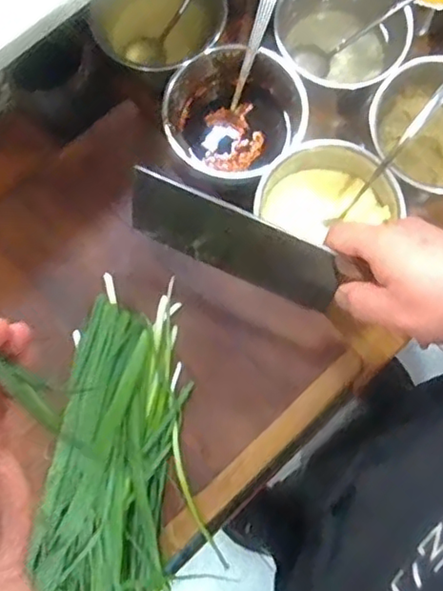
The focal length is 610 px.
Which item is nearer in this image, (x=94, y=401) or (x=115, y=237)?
(x=94, y=401)

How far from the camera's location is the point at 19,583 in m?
0.328

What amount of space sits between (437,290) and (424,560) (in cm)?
16.9

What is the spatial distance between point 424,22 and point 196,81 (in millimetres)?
271

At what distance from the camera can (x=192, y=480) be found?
1.834 ft

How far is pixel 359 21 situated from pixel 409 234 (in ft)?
1.134

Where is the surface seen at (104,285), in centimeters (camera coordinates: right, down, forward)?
(-10.9, -1.1, 58.2)

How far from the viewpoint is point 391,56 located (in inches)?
24.46

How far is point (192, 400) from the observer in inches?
22.47

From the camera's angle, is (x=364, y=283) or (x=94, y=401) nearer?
(x=364, y=283)

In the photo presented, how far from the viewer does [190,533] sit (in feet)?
1.867

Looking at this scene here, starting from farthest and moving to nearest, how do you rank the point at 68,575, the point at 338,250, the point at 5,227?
the point at 5,227, the point at 68,575, the point at 338,250

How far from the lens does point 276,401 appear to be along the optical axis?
57.2 centimetres

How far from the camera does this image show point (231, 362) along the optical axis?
575 millimetres

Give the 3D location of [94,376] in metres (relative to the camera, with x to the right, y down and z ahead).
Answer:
(-0.105, 0.065, 0.530)

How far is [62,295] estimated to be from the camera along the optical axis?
1.915 ft

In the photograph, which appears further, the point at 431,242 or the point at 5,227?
the point at 5,227

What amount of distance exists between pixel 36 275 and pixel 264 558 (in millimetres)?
966

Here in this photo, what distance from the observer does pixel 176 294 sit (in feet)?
1.885

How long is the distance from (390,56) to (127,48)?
28.0cm

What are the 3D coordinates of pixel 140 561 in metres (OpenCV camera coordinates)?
(-0.064, 0.211, 0.527)

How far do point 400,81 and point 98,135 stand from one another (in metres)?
0.305

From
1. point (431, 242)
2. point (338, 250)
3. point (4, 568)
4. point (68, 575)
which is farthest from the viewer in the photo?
point (68, 575)
